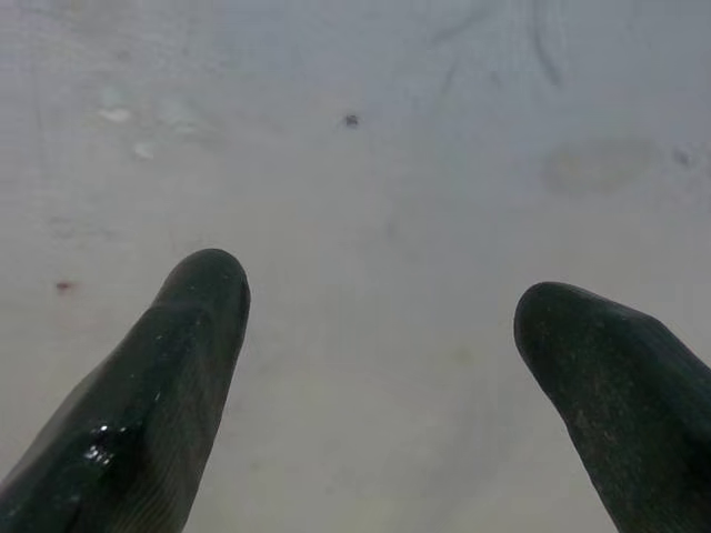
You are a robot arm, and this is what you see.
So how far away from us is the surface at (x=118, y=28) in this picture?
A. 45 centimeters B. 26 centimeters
B.
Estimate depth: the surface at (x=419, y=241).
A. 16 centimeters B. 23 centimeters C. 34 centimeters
C.
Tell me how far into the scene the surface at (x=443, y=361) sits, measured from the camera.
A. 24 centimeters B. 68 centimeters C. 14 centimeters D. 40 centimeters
D.
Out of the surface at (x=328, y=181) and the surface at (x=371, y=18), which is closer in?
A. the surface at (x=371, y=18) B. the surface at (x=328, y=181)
A.
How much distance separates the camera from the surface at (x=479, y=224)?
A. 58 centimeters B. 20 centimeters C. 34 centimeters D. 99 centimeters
C.
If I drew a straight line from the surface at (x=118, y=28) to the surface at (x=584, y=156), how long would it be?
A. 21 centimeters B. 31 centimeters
B.
